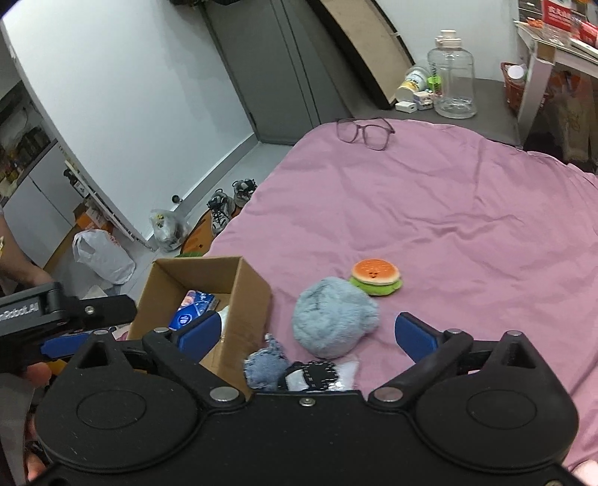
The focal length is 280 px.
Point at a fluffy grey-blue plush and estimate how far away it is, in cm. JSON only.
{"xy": [333, 318], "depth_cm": 27.1}
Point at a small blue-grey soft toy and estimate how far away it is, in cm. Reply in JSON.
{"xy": [267, 365], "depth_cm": 29.3}
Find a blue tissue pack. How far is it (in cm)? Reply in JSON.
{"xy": [191, 308], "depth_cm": 37.2}
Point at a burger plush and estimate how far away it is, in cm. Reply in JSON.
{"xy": [376, 277], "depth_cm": 32.5}
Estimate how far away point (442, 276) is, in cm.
32.7
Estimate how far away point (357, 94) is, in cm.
67.4
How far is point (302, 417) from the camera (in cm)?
5.1
